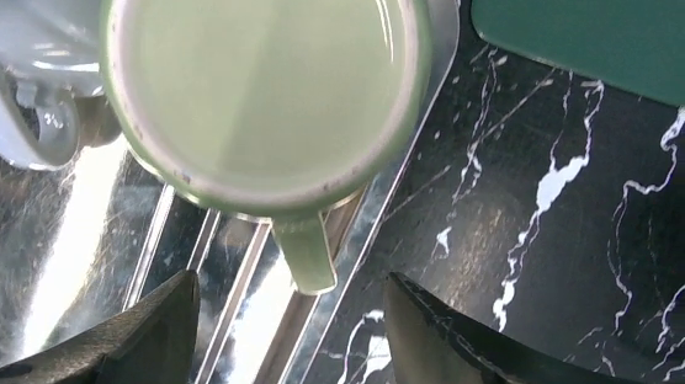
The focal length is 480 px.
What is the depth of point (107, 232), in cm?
21.3
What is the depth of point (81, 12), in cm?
13.7
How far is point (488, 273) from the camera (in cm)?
21.8
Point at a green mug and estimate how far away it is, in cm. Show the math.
Pixel: (266, 54)
Edges: (112, 107), (420, 107)
Apparent span = 420 - 112 = 308 px
True span ≈ 7.2 cm
Distance from the camera = focal length · true span / apparent span = 480 · 7.2 / 308 = 11.2 cm
